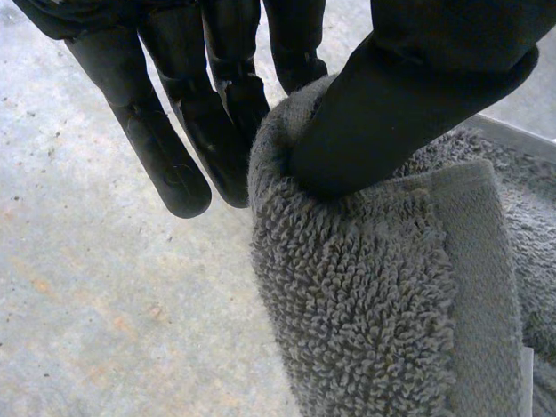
Input: The spot at pixel (197, 352) is less than 200 cm from camera, true?
Output: yes
Input: What's the distance between the spot at pixel (75, 165) and the spot at pixel (206, 228) in cm? Just the number.
Output: 28.1
Input: camera to the spot at pixel (184, 282) distance pls
In cm, please. Just the number.
Output: 68.3
